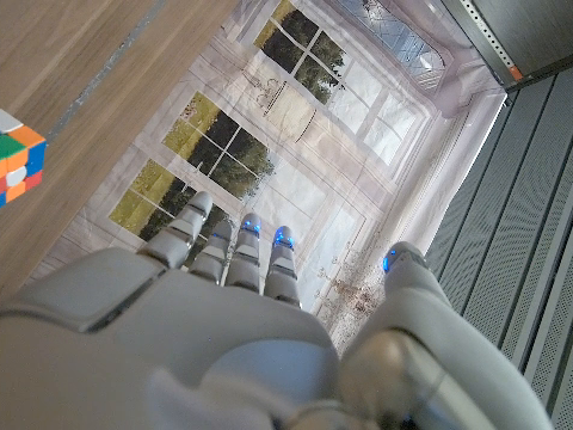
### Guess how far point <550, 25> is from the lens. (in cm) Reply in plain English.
Roughly 163.3 cm.

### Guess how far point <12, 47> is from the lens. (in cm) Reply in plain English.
Roughly 21.7 cm.

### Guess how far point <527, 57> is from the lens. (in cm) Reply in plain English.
Roughly 187.4 cm.

